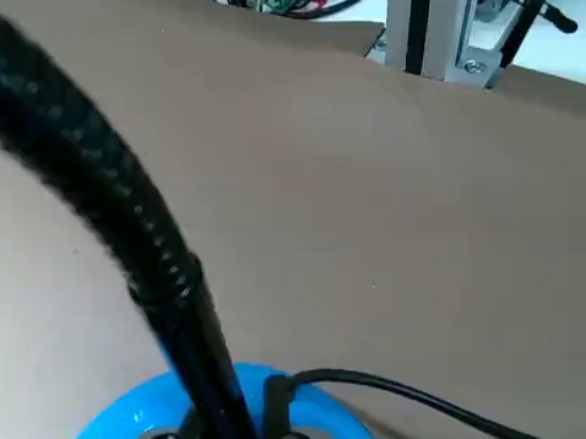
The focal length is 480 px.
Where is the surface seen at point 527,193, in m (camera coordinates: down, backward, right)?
(-0.013, -0.241, 0.117)

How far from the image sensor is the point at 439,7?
256mm

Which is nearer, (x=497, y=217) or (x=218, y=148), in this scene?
(x=497, y=217)

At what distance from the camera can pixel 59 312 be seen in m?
0.231

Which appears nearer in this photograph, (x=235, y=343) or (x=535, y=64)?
(x=235, y=343)

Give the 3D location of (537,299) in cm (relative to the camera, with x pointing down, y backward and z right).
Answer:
(3.5, -20.7, 10.6)

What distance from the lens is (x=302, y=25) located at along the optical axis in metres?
0.349

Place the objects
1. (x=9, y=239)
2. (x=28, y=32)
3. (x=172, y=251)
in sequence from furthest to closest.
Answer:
(x=28, y=32) → (x=9, y=239) → (x=172, y=251)

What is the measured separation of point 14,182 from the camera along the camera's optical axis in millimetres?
290

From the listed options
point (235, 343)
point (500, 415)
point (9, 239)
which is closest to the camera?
point (500, 415)

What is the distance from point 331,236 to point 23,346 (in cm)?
15.9

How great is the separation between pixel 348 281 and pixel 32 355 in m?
0.154

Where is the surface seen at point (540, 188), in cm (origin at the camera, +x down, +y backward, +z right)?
(-1.5, -24.2, 12.3)

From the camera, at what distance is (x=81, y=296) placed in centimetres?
23.5

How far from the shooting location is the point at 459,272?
0.720ft

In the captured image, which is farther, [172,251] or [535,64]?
[535,64]

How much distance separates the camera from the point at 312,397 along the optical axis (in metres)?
0.178

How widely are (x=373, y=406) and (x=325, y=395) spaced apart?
0.022 metres

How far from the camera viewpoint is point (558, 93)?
0.278 meters

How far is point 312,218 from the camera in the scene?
247mm

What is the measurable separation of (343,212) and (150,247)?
18.9 cm

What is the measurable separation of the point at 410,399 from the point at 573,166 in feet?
0.491

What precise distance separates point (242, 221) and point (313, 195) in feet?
0.132
